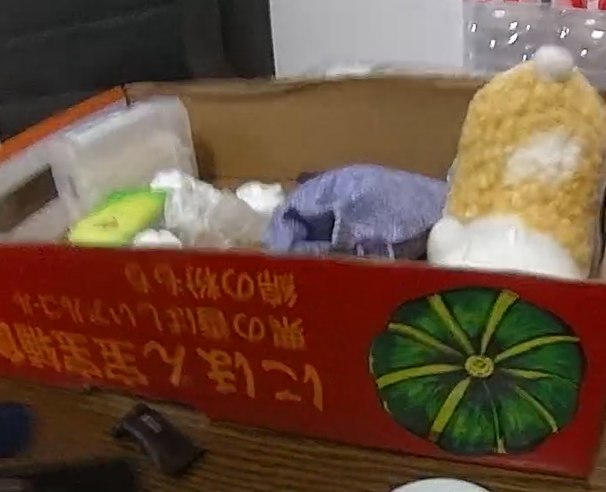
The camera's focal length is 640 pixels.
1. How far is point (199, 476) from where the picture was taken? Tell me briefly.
0.20 metres.
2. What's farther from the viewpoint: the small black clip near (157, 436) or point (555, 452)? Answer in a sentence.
The small black clip near (157, 436) is deeper.
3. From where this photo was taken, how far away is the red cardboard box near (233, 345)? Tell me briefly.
0.20 metres or so.
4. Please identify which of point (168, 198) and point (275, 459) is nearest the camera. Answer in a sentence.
Point (275, 459) is the nearer one.
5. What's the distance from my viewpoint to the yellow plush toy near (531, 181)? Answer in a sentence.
The yellow plush toy near (531, 181) sits about 0.21 metres away.
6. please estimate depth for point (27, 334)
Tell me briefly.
Approximately 0.24 metres.
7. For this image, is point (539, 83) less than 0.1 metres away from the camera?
No
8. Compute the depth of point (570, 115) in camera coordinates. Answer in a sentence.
That's 0.21 metres.
